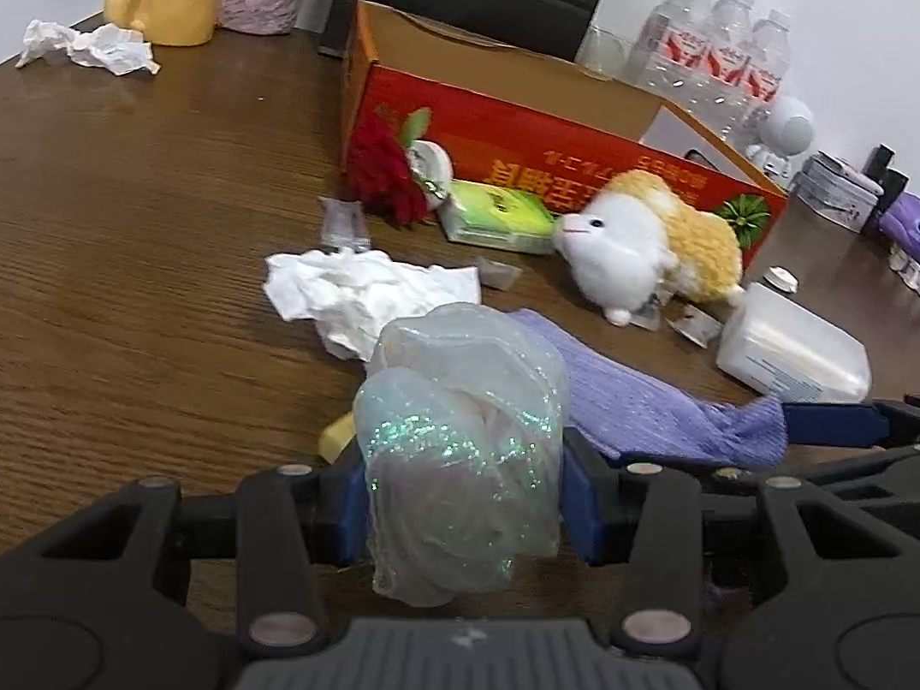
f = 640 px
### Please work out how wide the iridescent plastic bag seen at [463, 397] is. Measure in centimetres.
Roughly 4.0 cm.

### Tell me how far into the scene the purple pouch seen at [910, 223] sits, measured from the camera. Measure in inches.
Around 27.7 in.

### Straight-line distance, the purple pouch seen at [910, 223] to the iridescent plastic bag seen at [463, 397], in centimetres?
Somewhere around 82.2 cm.

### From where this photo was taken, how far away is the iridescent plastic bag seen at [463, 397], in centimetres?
It's about 13.2 cm away.

